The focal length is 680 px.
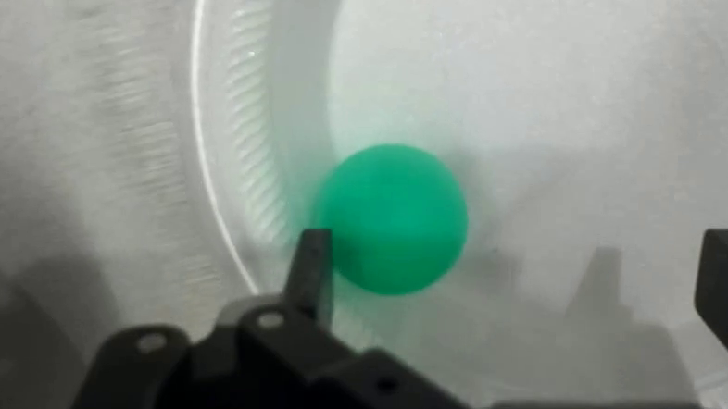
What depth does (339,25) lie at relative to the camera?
0.185 metres

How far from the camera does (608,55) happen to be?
0.611 feet

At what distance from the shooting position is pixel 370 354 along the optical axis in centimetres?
10.1

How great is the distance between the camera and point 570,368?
0.205 metres

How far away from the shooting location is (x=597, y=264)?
20.3cm

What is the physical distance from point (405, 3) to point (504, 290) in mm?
89

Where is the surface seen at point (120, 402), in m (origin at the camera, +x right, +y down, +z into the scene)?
(-0.034, 0.028, 0.098)

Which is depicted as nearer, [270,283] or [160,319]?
[270,283]

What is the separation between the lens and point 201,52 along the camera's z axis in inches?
6.73

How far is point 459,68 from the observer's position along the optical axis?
7.40 inches

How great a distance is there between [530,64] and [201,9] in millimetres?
90

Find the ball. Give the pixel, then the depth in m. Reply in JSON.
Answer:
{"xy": [393, 219], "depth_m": 0.172}

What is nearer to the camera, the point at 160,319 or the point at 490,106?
the point at 490,106

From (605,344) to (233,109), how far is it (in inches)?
5.12

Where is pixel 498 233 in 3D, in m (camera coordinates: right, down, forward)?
(0.040, 0.009, 0.201)

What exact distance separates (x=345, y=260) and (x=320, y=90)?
0.049 meters

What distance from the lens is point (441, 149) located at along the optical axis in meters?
0.195

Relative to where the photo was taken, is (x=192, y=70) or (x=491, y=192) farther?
(x=491, y=192)
